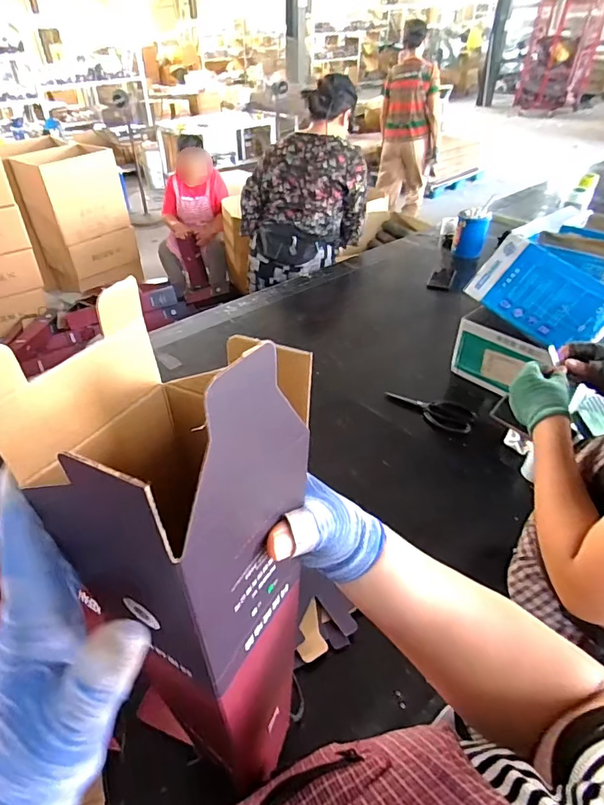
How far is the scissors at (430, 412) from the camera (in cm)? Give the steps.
Opposite edges: (385, 396), (473, 425)
True size across the view ≈ 23.0 cm
Apparent size = √((473 − 385)² + (425 − 396)²) = 93 px
Focal length ≈ 460 px
Depth = focal length × true size / apparent size = 460 × 23.0 / 93 = 113.8 cm
